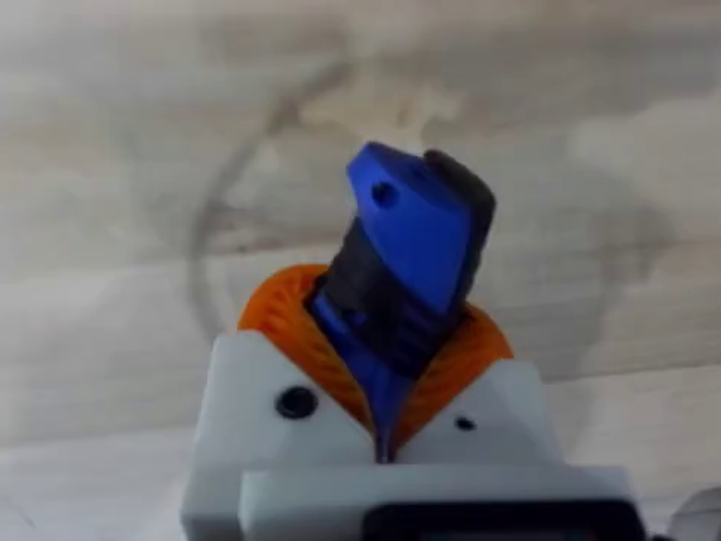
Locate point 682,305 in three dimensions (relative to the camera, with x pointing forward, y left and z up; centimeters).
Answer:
(29.4, -17.5, -1.9)

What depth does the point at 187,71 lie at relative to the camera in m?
0.27

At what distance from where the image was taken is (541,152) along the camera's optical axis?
275 mm

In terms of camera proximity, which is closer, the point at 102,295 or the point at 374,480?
the point at 374,480

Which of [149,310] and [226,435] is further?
[149,310]

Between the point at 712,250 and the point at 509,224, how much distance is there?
110 mm

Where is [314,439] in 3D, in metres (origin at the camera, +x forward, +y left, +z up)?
(0.128, 0.010, -0.039)

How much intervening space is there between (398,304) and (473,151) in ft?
0.45

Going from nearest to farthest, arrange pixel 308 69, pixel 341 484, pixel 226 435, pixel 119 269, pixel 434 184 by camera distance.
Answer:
pixel 341 484 → pixel 226 435 → pixel 434 184 → pixel 308 69 → pixel 119 269

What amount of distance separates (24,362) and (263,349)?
8.48 inches

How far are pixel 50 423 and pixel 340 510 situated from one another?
26.8 centimetres

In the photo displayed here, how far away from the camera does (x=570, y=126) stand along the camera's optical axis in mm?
272

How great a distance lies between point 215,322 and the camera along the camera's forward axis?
0.975 feet

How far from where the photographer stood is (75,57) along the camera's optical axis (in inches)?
10.45

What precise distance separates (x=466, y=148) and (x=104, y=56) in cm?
18.1

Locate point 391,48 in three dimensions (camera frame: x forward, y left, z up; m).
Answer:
(0.263, -0.015, 0.107)

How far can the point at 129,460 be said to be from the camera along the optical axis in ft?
1.03

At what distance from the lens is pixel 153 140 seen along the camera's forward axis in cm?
27.5

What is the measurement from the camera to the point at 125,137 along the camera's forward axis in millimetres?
275

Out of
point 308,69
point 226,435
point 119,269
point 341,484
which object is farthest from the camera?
point 119,269

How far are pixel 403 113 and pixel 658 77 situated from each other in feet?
0.42

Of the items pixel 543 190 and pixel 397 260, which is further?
pixel 543 190

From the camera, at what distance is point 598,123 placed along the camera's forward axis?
271 millimetres
